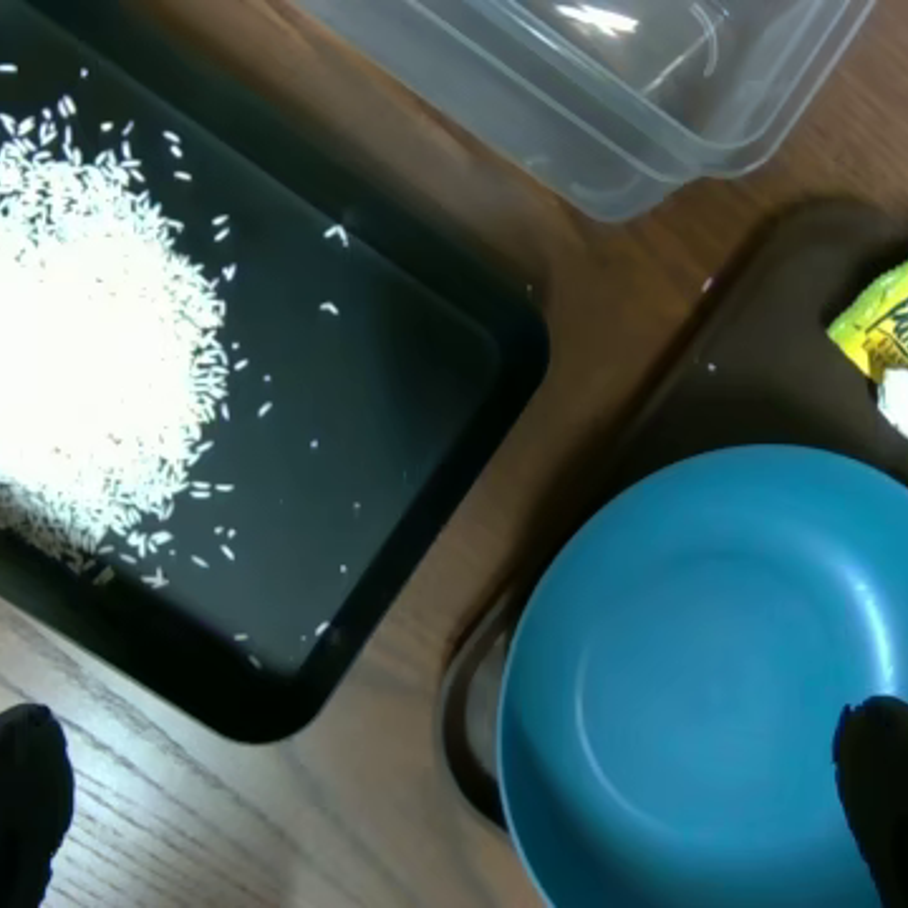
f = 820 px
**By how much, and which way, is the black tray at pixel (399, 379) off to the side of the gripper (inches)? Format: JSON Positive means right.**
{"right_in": -0.7}

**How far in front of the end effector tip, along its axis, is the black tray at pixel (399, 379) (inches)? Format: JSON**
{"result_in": 9.2}

